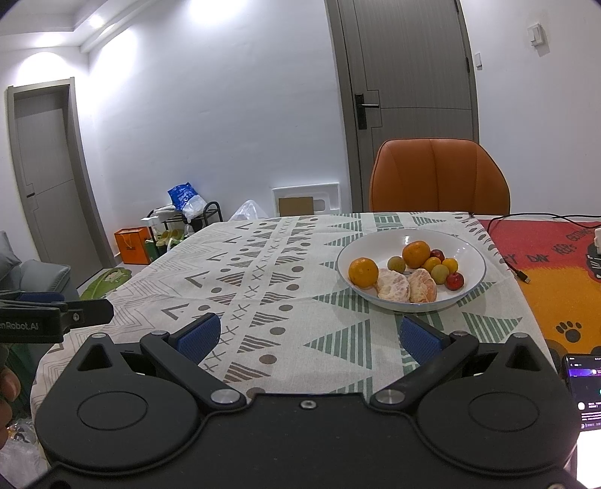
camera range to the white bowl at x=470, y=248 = 0.365 meters
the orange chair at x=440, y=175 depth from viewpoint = 0.825 meters
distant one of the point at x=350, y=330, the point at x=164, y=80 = The point at x=164, y=80
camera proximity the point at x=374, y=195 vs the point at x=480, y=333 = The point at x=480, y=333
